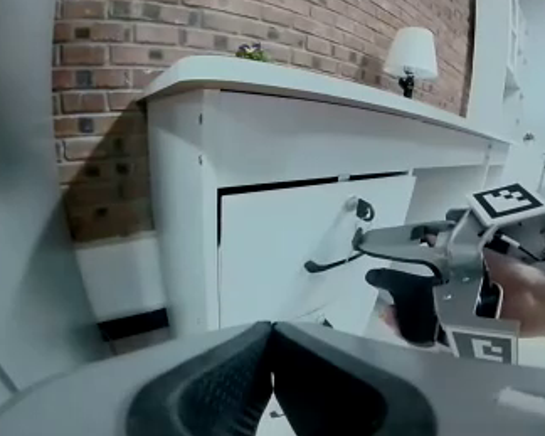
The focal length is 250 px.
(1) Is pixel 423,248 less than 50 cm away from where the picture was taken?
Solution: yes
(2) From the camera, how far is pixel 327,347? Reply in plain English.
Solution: Depth: 8.6 cm.
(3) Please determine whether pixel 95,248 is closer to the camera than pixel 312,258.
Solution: no
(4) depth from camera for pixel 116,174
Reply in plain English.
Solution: That's 63.3 cm.
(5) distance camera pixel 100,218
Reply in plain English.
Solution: Maybe 64.7 cm.
